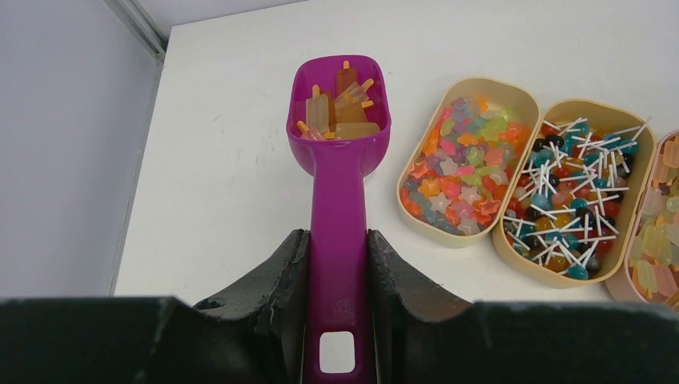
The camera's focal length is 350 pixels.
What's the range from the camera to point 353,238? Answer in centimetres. 12.7 centimetres or so.
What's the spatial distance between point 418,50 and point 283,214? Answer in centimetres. Around 29.0 centimetres, point to point.
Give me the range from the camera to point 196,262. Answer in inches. That's 16.0 inches.
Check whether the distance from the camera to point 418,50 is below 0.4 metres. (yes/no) no
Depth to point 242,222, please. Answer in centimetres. Maybe 41.8 centimetres.
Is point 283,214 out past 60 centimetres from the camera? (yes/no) no
